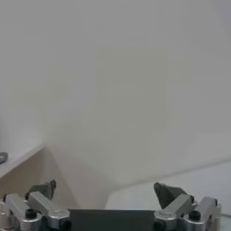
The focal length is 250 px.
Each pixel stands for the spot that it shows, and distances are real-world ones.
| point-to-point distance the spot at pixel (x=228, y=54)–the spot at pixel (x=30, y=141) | 62.7 cm. |
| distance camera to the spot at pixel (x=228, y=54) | 65.3 cm. |
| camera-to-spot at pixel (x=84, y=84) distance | 73.2 cm. |
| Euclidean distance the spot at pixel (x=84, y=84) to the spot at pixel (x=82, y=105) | 6.1 cm. |
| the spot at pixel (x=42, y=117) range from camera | 77.2 cm. |
